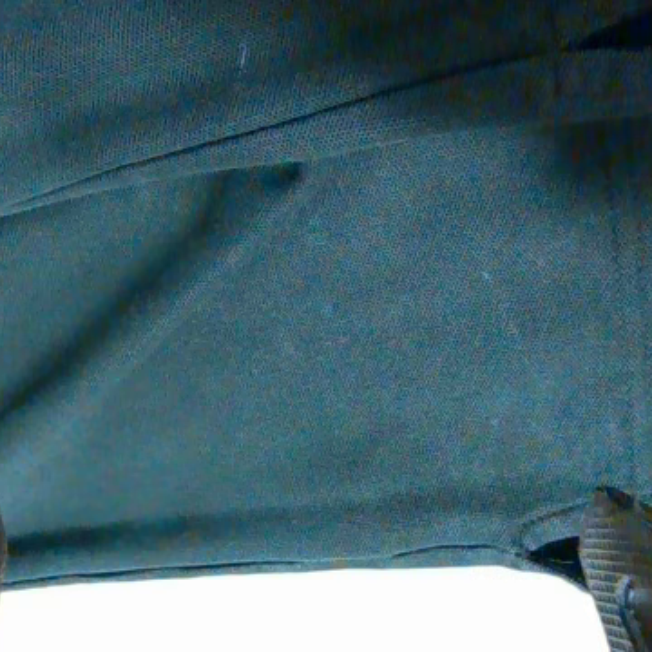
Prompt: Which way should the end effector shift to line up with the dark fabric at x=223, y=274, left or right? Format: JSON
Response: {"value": "left"}

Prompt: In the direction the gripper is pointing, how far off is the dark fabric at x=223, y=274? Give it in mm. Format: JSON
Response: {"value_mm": 75}

